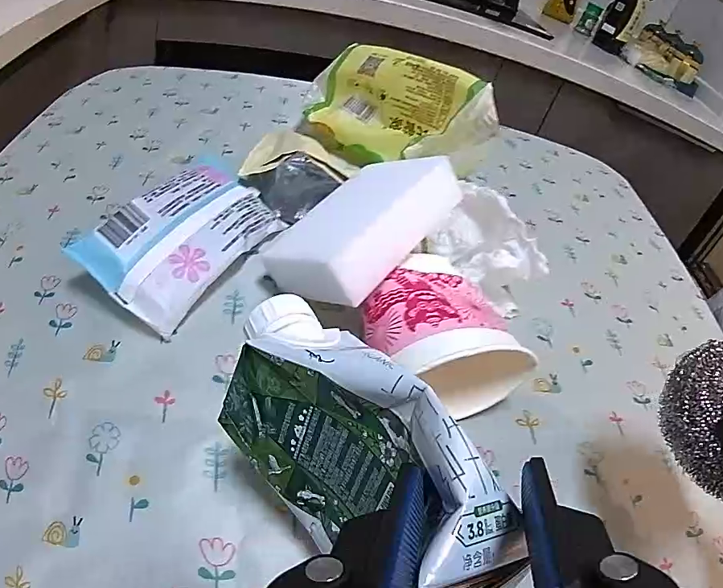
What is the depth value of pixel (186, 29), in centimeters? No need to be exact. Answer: 71 cm
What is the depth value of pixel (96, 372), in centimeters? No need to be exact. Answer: 23 cm
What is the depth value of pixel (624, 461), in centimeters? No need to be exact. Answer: 25 cm
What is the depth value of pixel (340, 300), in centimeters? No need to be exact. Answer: 24 cm
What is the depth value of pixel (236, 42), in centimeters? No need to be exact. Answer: 74 cm
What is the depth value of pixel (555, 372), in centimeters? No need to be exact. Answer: 29 cm
